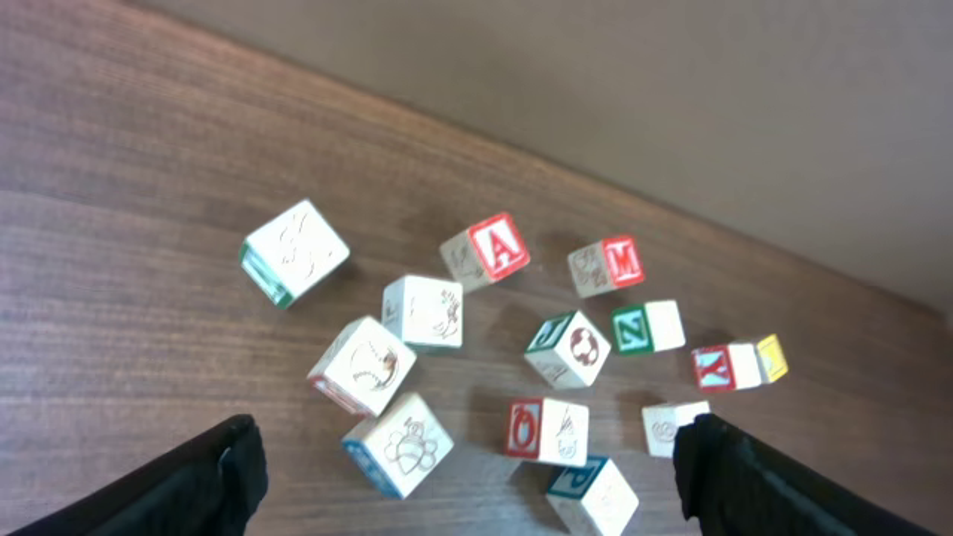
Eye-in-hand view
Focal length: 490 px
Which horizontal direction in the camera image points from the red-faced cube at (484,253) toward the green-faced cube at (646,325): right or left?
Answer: right
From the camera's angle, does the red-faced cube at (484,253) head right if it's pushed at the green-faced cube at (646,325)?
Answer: yes
